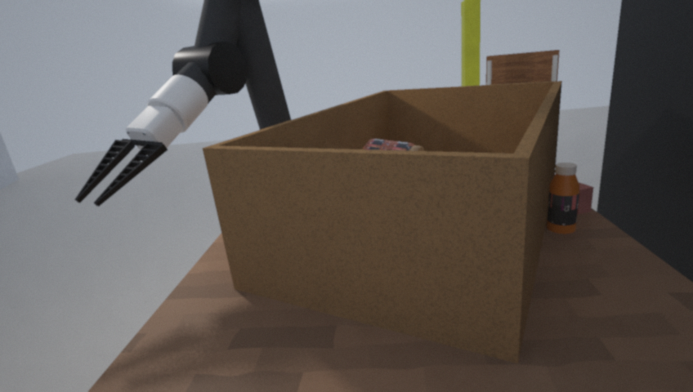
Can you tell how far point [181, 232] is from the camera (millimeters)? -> 2543
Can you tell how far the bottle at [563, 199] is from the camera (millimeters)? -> 648
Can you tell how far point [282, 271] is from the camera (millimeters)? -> 542
